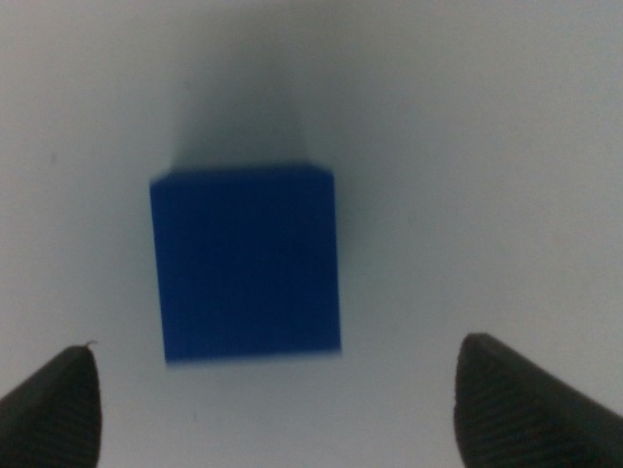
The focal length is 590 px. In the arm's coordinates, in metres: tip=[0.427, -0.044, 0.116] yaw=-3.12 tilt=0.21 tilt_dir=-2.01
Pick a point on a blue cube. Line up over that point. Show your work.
Blue cube: pixel (247, 264)
Spot straight below the gripper: (255, 314)
Offset right in the picture ≈ -0.002 m
Offset up in the picture ≈ 0.015 m
Picture right, in the arm's axes = (cos(yaw), sin(yaw)) = (cos(-3.12), sin(-3.12)) = (-1.000, -0.022)
Picture up, in the arm's axes = (-sin(yaw), cos(yaw)) = (0.022, -1.000)
Move = offset right * picture right + offset up * picture up = -0.002 * (-1.000, -0.022) + 0.015 * (0.022, -1.000) = (0.002, -0.015) m
New position = tip + move = (0.427, -0.044) + (0.002, -0.015) = (0.429, -0.059) m
Distance to move = sqrt(0.002^2 + (-0.015)^2) = 0.015 m
Lined up already (within 0.02 m)? 0.015 < 0.02, so yes
